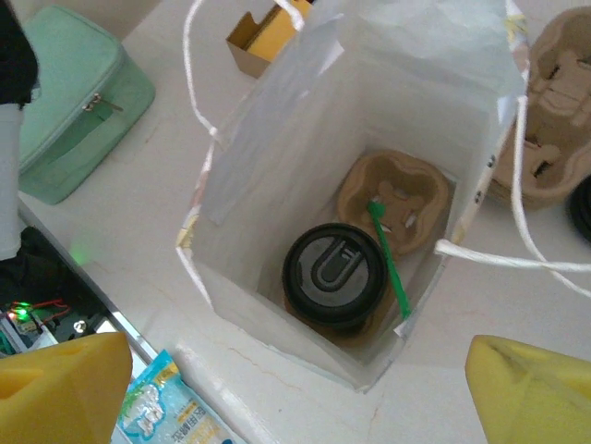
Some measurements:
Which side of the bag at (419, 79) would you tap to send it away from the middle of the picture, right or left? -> Left
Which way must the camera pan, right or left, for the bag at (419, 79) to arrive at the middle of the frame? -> Right
